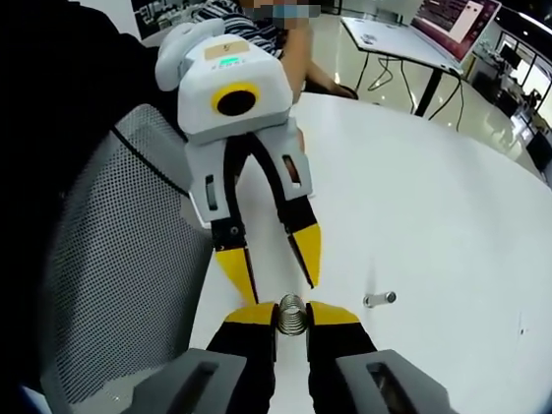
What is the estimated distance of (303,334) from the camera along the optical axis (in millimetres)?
198

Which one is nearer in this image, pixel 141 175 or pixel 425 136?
pixel 141 175

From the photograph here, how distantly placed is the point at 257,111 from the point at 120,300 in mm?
224

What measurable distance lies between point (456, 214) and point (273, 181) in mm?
319

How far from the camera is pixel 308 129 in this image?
358mm

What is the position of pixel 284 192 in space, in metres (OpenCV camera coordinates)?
(0.006, -0.011, 0.149)

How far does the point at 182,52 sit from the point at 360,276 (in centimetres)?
27.3

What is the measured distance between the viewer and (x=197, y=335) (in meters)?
0.201

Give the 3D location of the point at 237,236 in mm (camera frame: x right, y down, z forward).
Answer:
(-27, 20, 142)

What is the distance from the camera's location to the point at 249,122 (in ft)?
0.435

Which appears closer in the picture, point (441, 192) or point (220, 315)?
point (220, 315)

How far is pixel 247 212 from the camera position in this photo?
0.279m

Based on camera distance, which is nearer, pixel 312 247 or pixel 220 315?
pixel 312 247

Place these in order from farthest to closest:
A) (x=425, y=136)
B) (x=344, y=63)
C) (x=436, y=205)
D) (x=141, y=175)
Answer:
(x=344, y=63) → (x=425, y=136) → (x=436, y=205) → (x=141, y=175)

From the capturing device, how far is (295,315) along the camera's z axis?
0.345ft

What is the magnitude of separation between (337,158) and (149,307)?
1.113 feet

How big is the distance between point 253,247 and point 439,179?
340 millimetres

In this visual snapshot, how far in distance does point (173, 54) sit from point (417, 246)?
1.085 feet

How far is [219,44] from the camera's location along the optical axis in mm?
90

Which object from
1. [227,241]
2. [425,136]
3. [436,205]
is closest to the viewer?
[227,241]

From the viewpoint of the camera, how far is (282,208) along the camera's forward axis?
0.487ft

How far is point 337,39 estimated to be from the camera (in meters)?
2.156

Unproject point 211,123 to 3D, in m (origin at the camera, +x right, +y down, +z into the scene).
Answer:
(-0.041, -0.052, 0.118)
